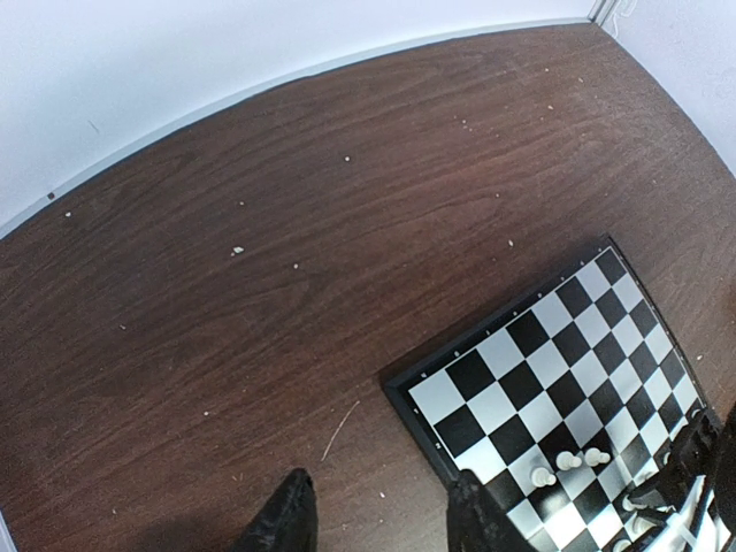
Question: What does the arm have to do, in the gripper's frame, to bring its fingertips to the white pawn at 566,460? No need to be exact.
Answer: 15 cm to the right; 15 cm down; 13 cm forward

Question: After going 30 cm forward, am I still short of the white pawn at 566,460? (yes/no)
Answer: no

